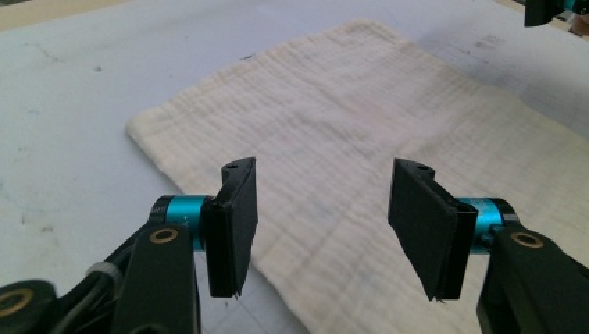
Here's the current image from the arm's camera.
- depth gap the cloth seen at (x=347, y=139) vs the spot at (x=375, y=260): 6 centimetres
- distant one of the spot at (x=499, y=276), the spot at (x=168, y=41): the spot at (x=168, y=41)
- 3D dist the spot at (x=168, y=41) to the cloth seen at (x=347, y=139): 19 centimetres
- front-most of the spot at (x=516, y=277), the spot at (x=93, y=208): the spot at (x=516, y=277)
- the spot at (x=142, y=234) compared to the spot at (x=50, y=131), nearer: the spot at (x=142, y=234)
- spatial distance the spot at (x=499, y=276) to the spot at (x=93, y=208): 19 centimetres
